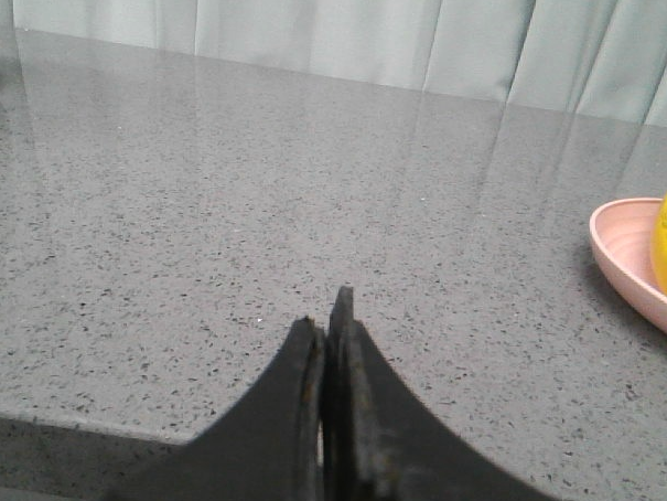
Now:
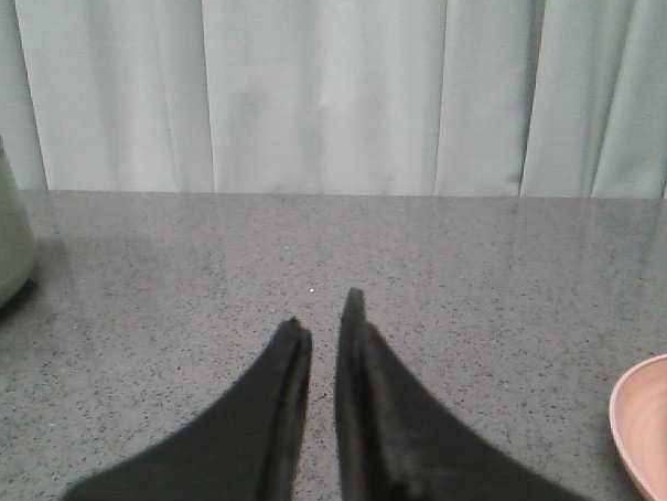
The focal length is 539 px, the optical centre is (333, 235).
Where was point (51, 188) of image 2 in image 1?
[18, 25]
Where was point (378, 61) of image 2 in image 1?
out of view
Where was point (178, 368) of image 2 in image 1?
[146, 163]
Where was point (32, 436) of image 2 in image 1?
out of view
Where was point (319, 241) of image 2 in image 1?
[302, 103]
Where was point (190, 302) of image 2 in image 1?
[162, 123]
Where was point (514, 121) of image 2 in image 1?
[514, 20]
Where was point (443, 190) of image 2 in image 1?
[432, 86]
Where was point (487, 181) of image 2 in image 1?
[477, 82]
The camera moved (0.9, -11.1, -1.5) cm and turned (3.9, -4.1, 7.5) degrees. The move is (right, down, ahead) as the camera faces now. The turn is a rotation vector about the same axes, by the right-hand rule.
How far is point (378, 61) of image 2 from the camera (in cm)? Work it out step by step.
Match in image 1: out of view, so can't triangulate
Depth by eye ≈ 71.0 cm
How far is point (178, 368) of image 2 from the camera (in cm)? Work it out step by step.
Match in image 1: (146, 163)
Lens distortion: small
With the camera's turn undone = (146, 163) rotated by (-3.9, 4.1, -7.5) degrees = (184, 223)
Disparity in y = 223 - 368 = -145 px
Pixels from centre = 223 - 235 = -12 px
Depth = (focal length * move down - pixels from centre * move ahead) / disparity = (539 * (-11.1) - (-12) * (-1.5)) / (-145) = (-5982.9 - 18) / (-145) = -6000.9 / (-145) = 41.4 cm
